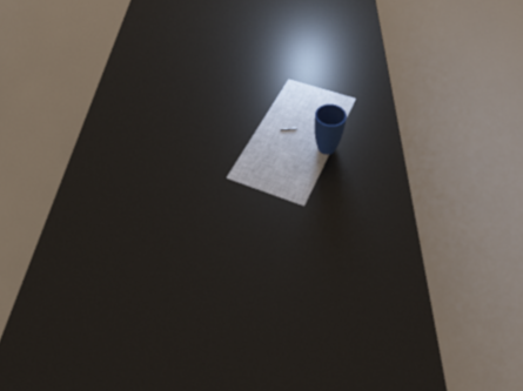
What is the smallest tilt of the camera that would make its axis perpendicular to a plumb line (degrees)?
55
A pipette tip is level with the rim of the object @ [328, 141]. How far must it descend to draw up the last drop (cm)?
11
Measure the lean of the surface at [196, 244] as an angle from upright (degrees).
90
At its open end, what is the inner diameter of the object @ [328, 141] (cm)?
7
